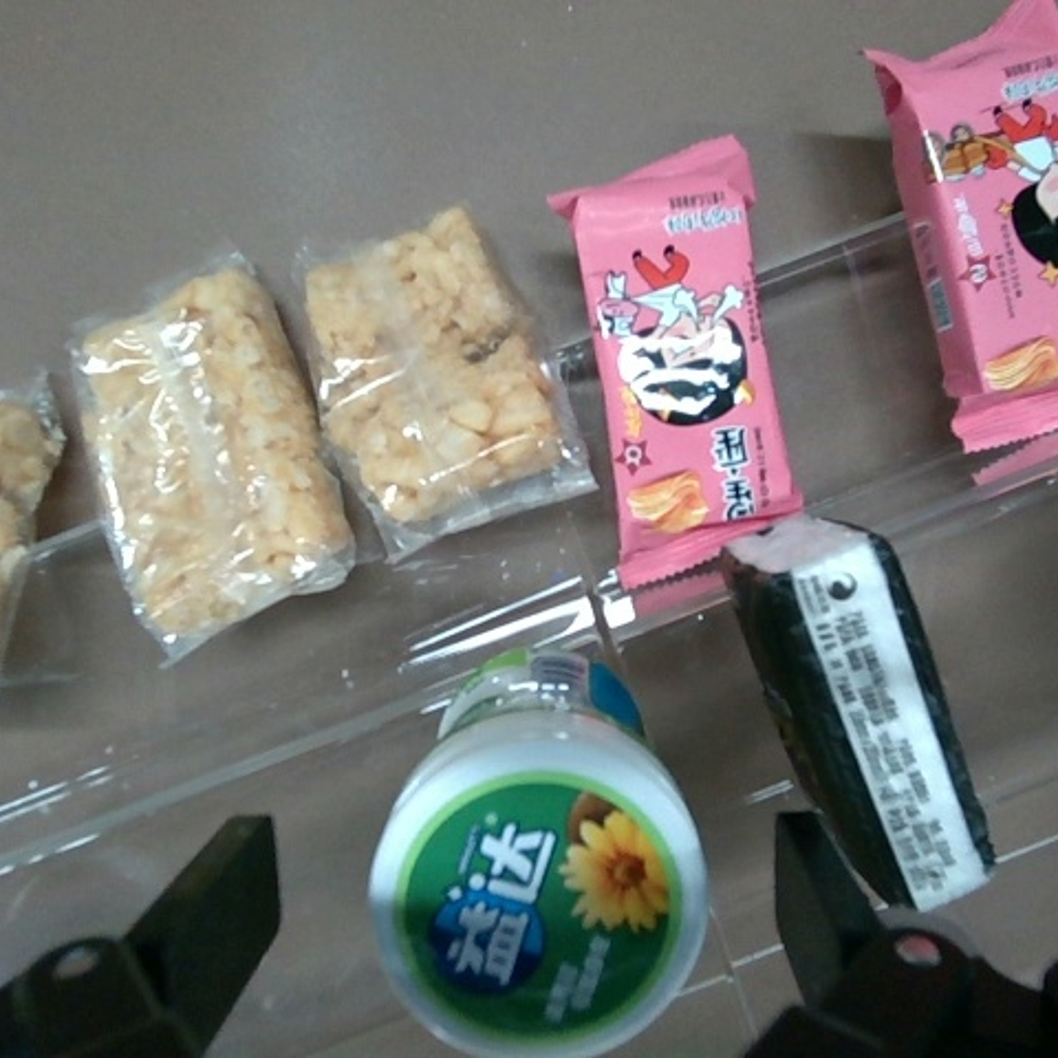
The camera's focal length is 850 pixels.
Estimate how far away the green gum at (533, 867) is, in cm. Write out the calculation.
Actual size ≈ 5.3 cm
Endpoints: (378, 947), (680, 792)
Size in the image = sqrt((680 - 378)^2 + (947 - 792)^2) = 339 px
Distance = focal length * actual size / size in the image = 850 * 5.3 / 339 = 13.3 cm
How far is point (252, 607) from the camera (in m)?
0.25
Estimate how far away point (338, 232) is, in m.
0.29
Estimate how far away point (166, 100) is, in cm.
28.9
